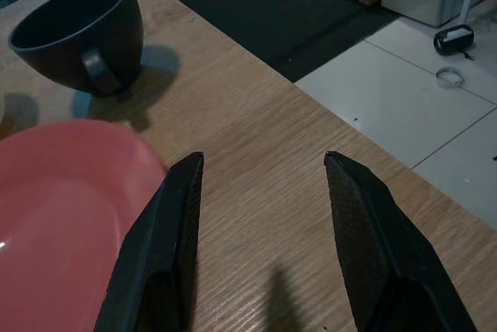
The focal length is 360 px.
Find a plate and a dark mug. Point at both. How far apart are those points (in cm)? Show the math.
Plate: pixel (42, 208), depth ≈ 20.6 cm
Dark mug: pixel (81, 39), depth ≈ 22.0 cm
Offset in the image plane ≈ 10.1 cm
Depth offset = 22.0 − 20.6 = 1.4 cm
Total distance = √(offset in the image plane² + depth offset²) = √(10.1² + 1.4²) = 10.2 cm
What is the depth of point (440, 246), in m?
0.128
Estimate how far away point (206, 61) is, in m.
0.264
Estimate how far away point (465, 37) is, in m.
1.085
